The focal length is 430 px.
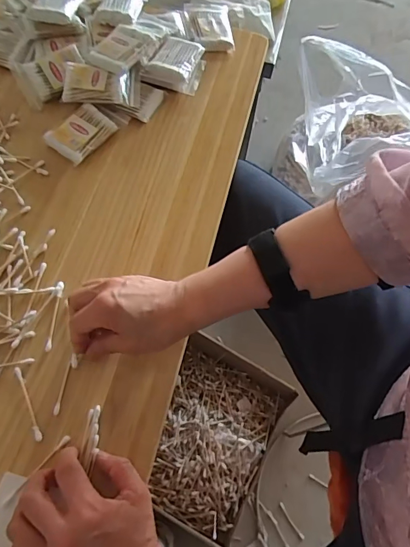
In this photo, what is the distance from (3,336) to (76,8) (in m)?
0.467

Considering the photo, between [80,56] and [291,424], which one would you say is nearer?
[80,56]

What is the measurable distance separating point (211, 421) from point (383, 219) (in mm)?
620

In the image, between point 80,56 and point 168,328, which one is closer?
point 168,328

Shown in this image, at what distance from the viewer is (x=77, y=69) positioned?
1.784 feet

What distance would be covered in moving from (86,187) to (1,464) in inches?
11.94

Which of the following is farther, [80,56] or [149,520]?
[80,56]

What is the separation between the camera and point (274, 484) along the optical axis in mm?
842

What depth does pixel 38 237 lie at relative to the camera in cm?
47.6

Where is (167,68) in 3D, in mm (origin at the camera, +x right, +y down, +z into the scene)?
(-48, -264, 553)

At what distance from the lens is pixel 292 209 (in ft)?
1.730

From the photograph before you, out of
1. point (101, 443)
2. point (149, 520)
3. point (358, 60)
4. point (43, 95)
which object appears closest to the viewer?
point (149, 520)

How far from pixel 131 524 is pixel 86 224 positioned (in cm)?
30.3

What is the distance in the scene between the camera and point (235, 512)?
2.563ft

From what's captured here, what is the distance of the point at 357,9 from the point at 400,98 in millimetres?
578

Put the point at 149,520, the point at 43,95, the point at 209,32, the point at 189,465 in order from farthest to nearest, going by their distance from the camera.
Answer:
the point at 189,465
the point at 209,32
the point at 43,95
the point at 149,520

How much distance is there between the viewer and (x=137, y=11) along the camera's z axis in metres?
0.589

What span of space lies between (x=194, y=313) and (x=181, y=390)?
1.814 ft

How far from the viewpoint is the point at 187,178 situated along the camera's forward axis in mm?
527

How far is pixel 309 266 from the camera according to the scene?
0.348m

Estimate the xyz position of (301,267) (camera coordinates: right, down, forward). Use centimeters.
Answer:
(7.8, -0.5, 35.1)

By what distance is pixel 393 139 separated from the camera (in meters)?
0.688

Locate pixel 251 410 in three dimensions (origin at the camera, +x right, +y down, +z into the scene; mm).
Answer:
(94, 278, 872)
